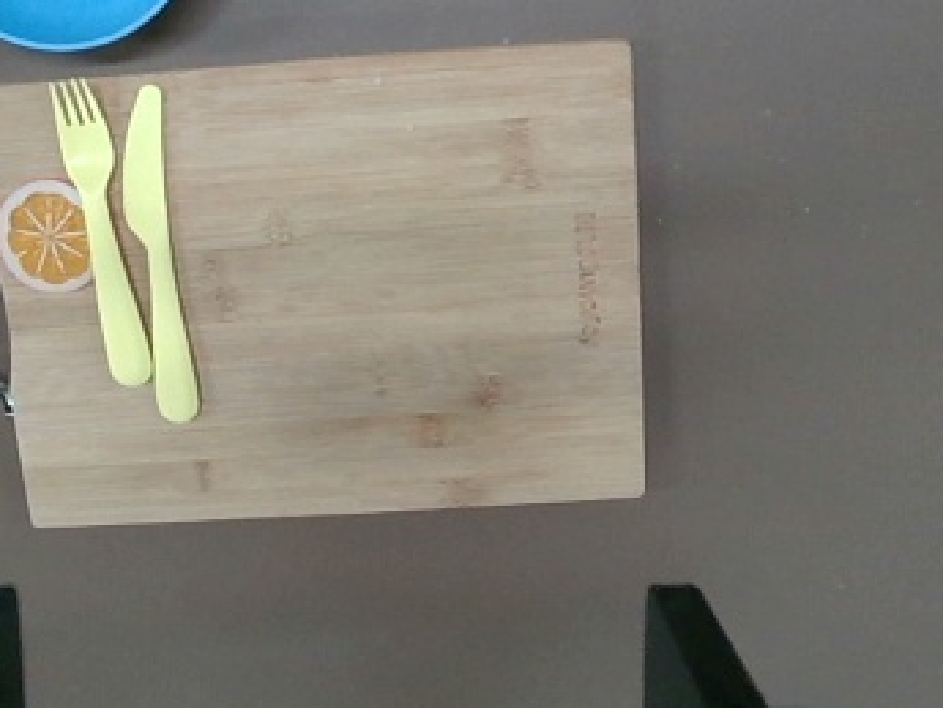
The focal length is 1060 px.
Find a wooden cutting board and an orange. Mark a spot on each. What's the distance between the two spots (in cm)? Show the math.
Wooden cutting board: at (408, 225), depth ~ 52.7 cm
Orange: at (45, 239), depth ~ 53.1 cm
Offset across the image ~ 18.2 cm
Depth offset = 53.1 - 52.7 = 0.4 cm
Total distance = sqrt(offset across the image**2 + depth offset**2) = sqrt(18.2**2 + 0.4**2) = 18.2 cm
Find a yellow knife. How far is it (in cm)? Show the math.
Pixel: (140, 170)
Opposite edges: (136, 97), (176, 423)
Span in the image = sqrt((176 - 136)**2 + (423 - 97)**2) = 328 px
Actual span ~ 16.7 cm
Distance from the camera = focal length * actual span / span in the image = 1060 * 16.7 / 328 = 54.0 cm
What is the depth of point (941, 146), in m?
0.53
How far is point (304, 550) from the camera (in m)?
0.58
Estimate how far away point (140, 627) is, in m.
0.59
